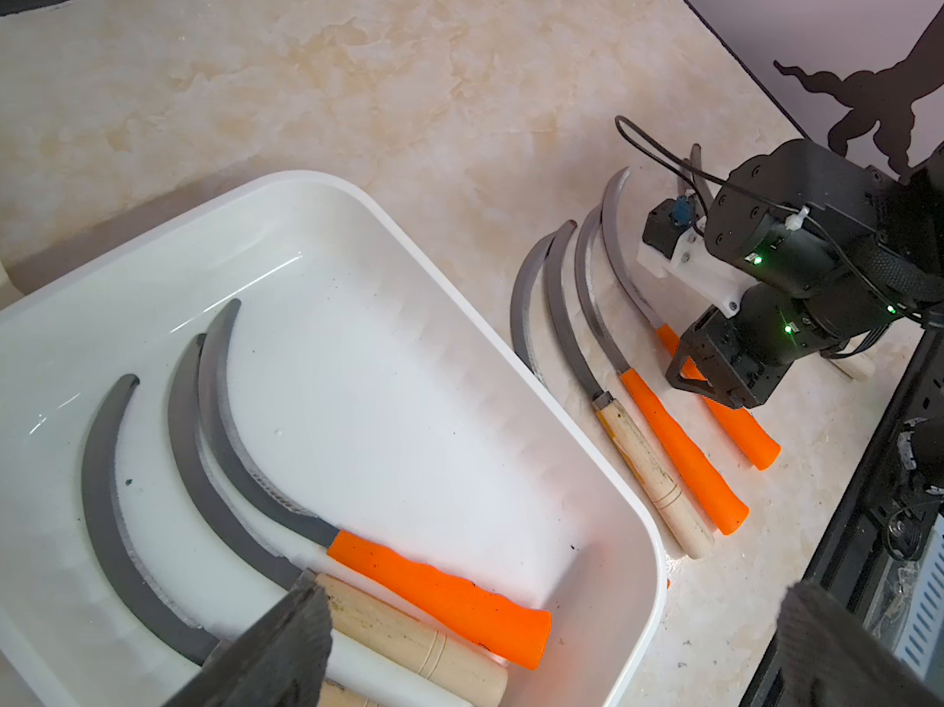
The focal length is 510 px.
Prompt: With fingertips that can travel 40 centimetres in a straight line, would the gripper manage to reach the white storage box at (635, 546)?
1) No 2) Yes
Response: 2) Yes

Prompt: Would a rightward motion of the gripper carry it toward the orange handle at (436, 593)?
1) No 2) Yes
Response: 1) No

